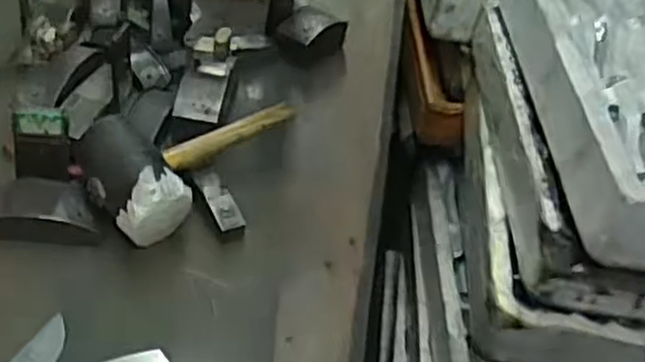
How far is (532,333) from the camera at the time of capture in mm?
872

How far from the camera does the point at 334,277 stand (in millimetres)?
753

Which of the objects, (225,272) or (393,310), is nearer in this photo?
(225,272)

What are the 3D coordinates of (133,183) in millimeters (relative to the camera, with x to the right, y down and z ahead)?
(-173, 2, 686)

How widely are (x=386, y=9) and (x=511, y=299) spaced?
540mm

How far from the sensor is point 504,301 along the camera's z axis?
872 mm

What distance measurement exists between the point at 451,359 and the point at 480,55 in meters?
0.461

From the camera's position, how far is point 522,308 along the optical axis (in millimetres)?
866

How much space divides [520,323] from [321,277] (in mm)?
248

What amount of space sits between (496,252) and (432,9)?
587 millimetres

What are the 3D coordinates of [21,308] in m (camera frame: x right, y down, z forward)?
(-0.290, 0.124, 0.707)

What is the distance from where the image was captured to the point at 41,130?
0.668 metres

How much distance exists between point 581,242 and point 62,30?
1.913ft

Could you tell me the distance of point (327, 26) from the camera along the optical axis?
104.1 cm

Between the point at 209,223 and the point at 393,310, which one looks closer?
the point at 209,223

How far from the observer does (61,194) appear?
703 mm

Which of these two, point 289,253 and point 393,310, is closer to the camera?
point 289,253

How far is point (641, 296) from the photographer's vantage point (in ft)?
2.782

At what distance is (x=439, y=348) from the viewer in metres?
1.205

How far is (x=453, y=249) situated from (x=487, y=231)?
0.423m

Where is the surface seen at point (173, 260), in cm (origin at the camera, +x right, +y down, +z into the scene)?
(-14.3, 7.6, 72.4)
